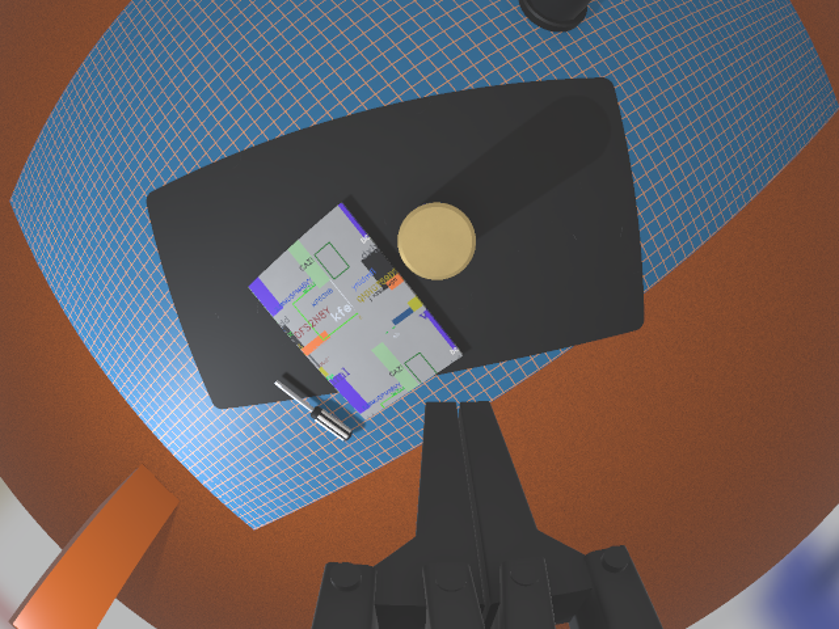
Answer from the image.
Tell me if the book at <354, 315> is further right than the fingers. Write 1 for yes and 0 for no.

0

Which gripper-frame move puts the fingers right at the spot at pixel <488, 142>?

Right by 7.1 cm / up by 12.2 cm / forward by 37.6 cm

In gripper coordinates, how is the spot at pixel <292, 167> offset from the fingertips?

Left by 17.0 cm / up by 9.6 cm / forward by 37.8 cm

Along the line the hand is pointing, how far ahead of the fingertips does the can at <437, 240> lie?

Around 26.4 cm

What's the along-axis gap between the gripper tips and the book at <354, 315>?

Around 36.4 cm

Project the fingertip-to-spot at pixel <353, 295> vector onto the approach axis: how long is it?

Around 36.4 cm

